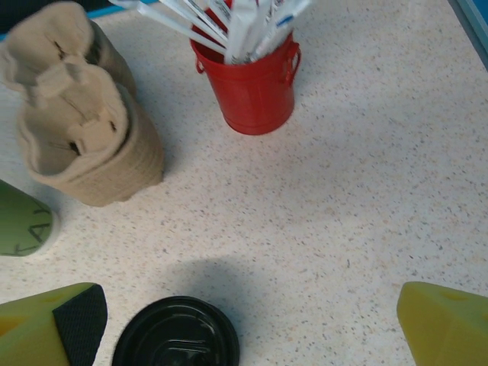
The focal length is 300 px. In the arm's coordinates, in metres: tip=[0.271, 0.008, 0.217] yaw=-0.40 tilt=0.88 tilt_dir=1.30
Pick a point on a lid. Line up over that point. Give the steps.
Lid: pixel (180, 331)
Spot straight below the gripper: (284, 310)
Gap right in the picture ≈ -0.086 m
Gap up in the picture ≈ -0.017 m
Picture right, in the arm's axes = (cos(yaw), sin(yaw)) = (cos(-0.40), sin(-0.40)) = (0.921, -0.389)
Picture up, in the arm's axes = (-sin(yaw), cos(yaw)) = (0.389, 0.921)
Move = gap right × picture right + gap up × picture up = -0.086 × (0.921, -0.389) + (-0.017) × (0.389, 0.921) = (-0.086, 0.018) m
Target = tip + move = (0.271, 0.008) + (-0.086, 0.018) = (0.185, 0.026) m
Length of the move = √((-0.086)² + 0.018²) = 0.088 m
Lined up before moving (within 0.02 m)? 0.088 ≥ 0.02, so no
